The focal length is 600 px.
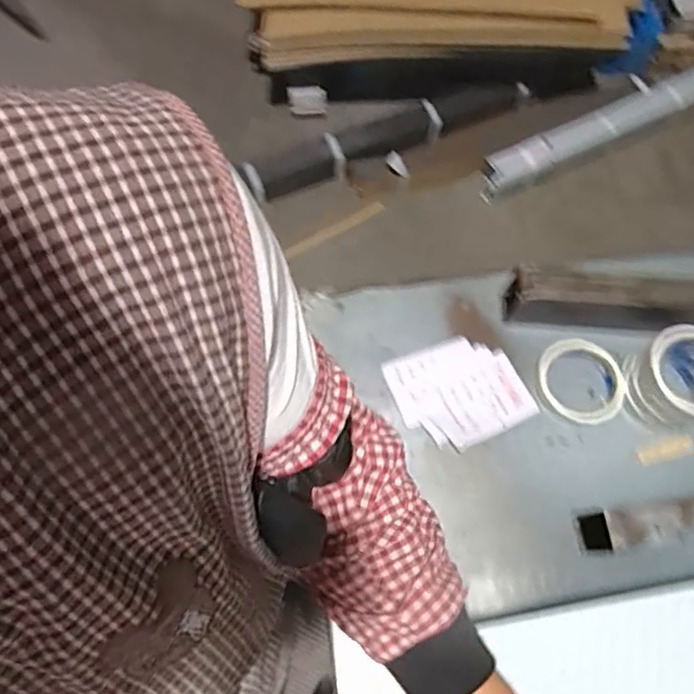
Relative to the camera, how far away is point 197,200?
217mm

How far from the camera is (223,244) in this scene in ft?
0.74

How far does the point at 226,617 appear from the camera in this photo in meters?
0.30

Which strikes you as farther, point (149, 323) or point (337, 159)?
point (337, 159)

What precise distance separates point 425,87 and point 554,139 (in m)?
0.39

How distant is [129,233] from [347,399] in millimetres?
171

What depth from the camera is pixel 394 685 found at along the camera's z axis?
1.962 ft

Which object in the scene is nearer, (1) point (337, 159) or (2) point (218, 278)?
(2) point (218, 278)

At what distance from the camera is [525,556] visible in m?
0.61

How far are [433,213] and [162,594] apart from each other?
5.137ft

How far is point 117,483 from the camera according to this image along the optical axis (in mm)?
222

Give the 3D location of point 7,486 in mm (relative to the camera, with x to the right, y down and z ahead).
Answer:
(-109, 45, 194)

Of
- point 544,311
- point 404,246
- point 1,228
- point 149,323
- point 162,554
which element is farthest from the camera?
point 404,246

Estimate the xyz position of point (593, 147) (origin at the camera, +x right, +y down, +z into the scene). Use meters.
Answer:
(0.751, -0.608, 1.844)

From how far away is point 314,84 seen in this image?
5.754ft

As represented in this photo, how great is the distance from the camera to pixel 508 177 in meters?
1.68

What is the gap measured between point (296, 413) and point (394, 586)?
165 mm

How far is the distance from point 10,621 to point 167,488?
0.07m

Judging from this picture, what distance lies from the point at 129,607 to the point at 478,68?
67.76 inches

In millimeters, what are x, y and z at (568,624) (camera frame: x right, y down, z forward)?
(192, 241, 525)

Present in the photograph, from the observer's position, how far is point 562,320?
71.8 cm

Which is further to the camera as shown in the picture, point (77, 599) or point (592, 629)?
point (592, 629)

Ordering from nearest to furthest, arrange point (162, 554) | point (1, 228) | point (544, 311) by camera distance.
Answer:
point (1, 228) → point (162, 554) → point (544, 311)
